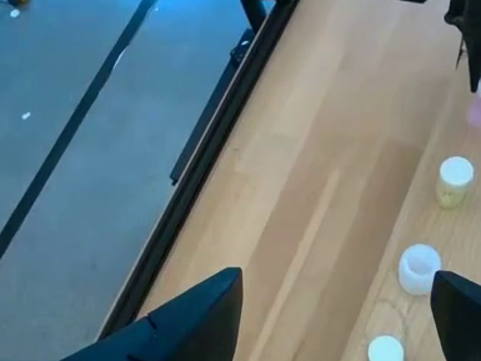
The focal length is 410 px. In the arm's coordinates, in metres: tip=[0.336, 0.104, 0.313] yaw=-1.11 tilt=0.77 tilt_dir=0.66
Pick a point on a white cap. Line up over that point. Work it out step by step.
White cap: at (386, 349)
Going straight down, the gripper lands at: (371, 355)
Error right in the picture: about 0.011 m
Error up in the picture: about 0.005 m
Picture right, in the arm's axes = (cos(yaw), sin(yaw)) = (cos(-1.11), sin(-1.11)) = (0.445, -0.896)
Picture up, in the arm's axes = (-sin(yaw), cos(yaw)) = (0.896, 0.445)
Move = error right * picture right + error up * picture up = 0.011 * (0.445, -0.896) + 0.005 * (0.896, 0.445) = (0.009, -0.008) m
Target = tip + move = (0.336, 0.104) + (0.009, -0.008) = (0.345, 0.096) m
Distance to move = sqrt(0.009^2 + (-0.008)^2) = 0.012 m
Lined up before the move (within 0.02 m)? 0.012 < 0.02, so yes
